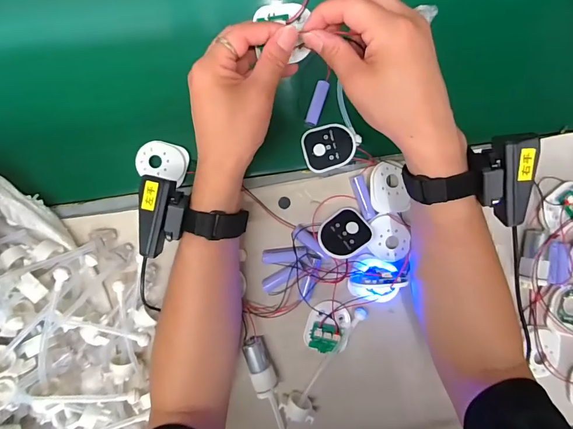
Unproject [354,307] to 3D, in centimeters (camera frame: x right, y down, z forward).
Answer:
(7.8, 10.7, 40.4)

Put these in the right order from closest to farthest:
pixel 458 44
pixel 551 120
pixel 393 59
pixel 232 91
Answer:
pixel 393 59 < pixel 232 91 < pixel 551 120 < pixel 458 44

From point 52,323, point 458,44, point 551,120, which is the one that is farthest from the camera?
point 458,44

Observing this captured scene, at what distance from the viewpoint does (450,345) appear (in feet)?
1.100

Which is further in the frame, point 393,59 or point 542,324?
point 542,324

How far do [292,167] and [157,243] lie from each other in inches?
6.70

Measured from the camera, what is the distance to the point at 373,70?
0.263 metres

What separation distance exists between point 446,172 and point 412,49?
95 mm

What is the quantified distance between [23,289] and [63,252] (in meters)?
0.058

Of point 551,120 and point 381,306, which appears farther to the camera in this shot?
point 551,120

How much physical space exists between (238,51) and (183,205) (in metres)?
0.135

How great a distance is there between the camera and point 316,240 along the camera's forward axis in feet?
1.266

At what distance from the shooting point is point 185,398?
0.323 metres

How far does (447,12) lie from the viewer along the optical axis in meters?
0.737

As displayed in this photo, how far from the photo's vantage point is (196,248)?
31.9 cm

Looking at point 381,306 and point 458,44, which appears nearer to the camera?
point 381,306

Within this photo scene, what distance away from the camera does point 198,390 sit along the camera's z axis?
329mm

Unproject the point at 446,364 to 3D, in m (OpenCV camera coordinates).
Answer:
(0.155, 0.146, 0.342)

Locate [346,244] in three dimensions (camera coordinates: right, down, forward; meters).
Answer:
(0.065, 0.032, 0.377)

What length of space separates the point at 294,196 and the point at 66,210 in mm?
260

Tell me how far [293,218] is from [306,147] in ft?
0.268

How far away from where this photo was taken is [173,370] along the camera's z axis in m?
0.324

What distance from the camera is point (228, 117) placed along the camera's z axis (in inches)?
11.13
